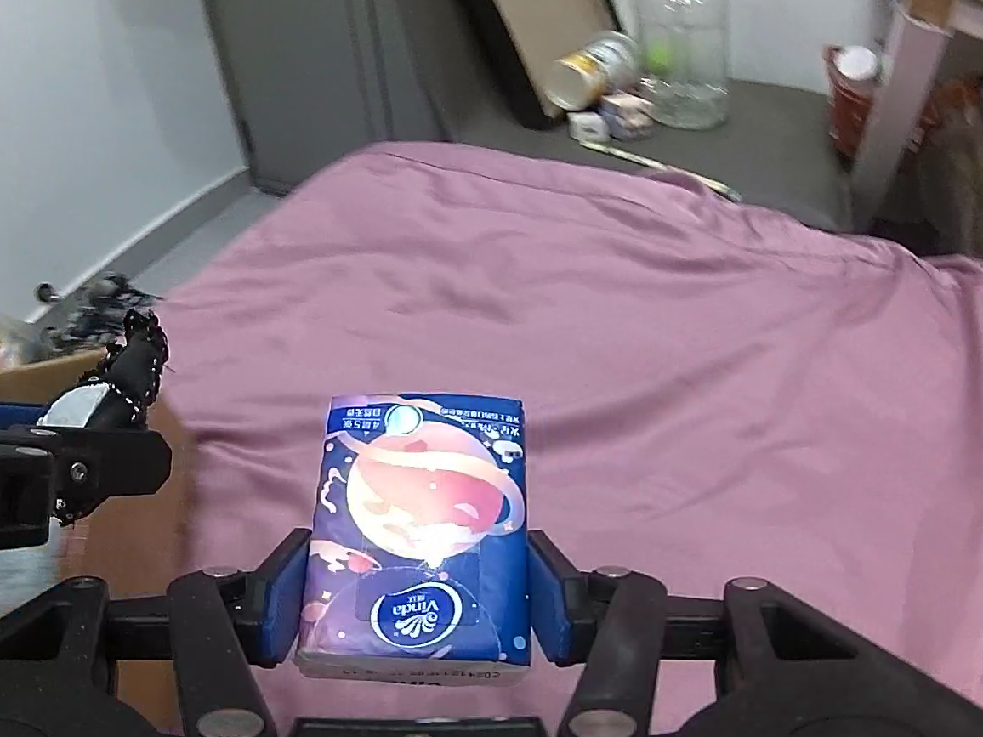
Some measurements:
For the blue tissue pack, the width is 46 mm.
The blue tissue pack and the black toy differ in depth, and the closer of them is the blue tissue pack.
The distance from the blue tissue pack located at (x=423, y=520) to the black toy located at (x=129, y=384) is 105 mm.
